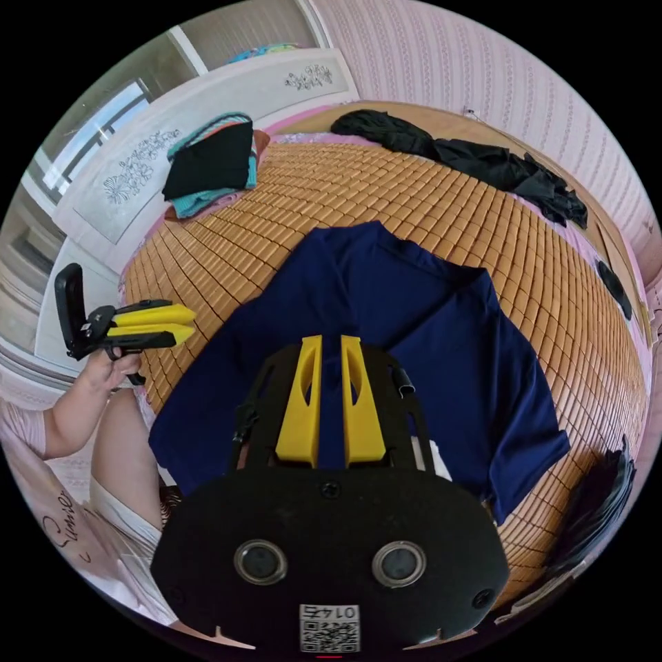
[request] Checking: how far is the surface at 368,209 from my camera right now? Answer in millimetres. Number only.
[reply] 278
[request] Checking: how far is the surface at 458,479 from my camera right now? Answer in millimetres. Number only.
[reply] 144
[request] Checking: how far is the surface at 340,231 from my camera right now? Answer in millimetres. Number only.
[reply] 258
